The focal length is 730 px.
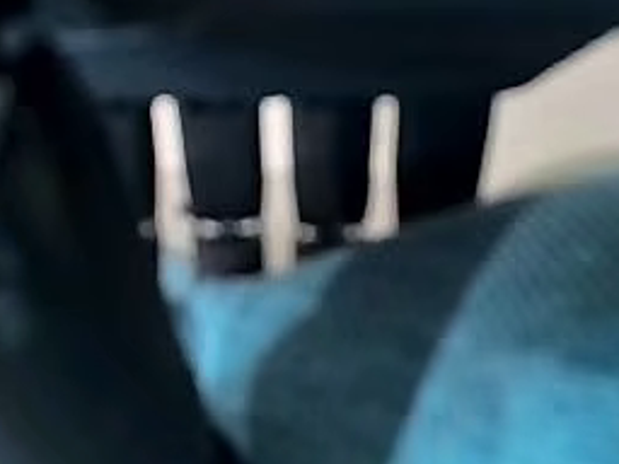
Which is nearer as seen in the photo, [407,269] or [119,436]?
[119,436]

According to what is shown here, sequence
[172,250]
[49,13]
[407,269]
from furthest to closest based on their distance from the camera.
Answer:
1. [172,250]
2. [407,269]
3. [49,13]

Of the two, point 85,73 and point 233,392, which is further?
point 233,392

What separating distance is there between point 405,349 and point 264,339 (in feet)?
0.07

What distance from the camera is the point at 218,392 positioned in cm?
10.2

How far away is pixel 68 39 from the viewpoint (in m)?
0.07

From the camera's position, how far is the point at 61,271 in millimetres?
62

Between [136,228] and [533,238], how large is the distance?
1.90 inches

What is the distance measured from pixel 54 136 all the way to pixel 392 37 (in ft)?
0.10

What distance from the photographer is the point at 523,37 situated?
68 millimetres

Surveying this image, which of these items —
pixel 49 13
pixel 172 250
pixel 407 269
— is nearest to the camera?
pixel 49 13

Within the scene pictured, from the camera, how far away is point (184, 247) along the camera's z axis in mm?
137

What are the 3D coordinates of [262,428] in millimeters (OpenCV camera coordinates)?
(-6, 26, 97)

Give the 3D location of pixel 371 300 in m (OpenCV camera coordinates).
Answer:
(0.008, 0.009, 0.096)

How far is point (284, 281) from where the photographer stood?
0.350 feet

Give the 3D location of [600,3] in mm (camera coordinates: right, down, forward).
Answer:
(25, -20, 63)

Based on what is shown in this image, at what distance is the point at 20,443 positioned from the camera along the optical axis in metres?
0.06

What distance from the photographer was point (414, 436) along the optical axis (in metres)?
0.09

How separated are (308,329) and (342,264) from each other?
0.01 meters

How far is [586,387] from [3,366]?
5.9 centimetres

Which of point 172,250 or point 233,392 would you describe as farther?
point 172,250

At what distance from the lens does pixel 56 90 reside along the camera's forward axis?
63mm
